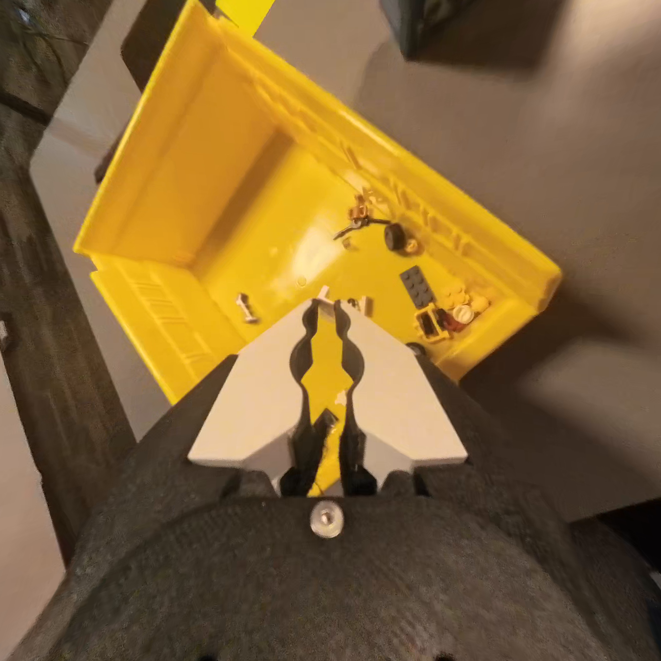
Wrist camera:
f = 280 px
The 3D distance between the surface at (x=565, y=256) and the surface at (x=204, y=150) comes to 30.4 centimeters.
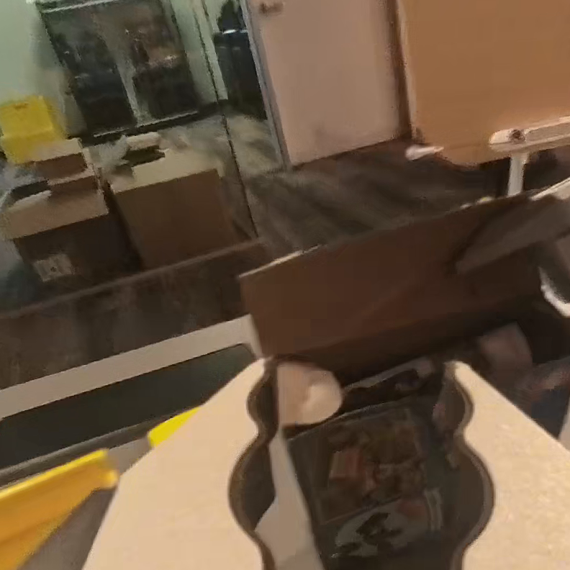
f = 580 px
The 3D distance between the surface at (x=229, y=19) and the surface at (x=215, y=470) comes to 544.8 centimeters.
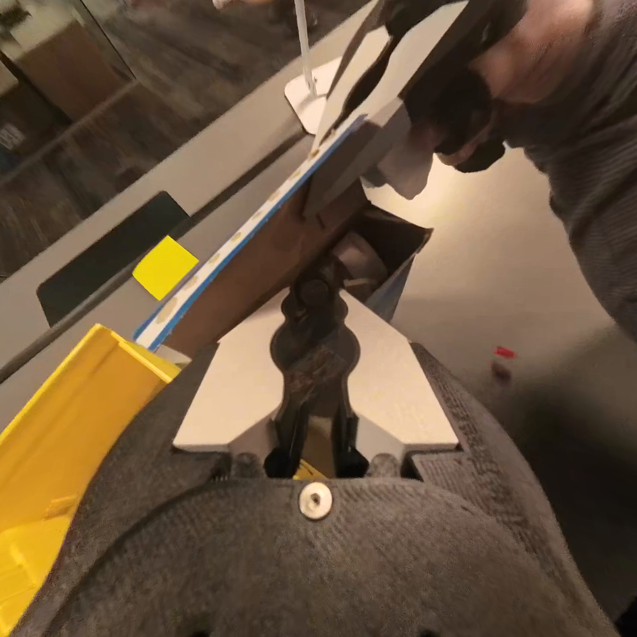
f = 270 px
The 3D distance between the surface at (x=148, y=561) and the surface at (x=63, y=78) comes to 291.1 centimeters.
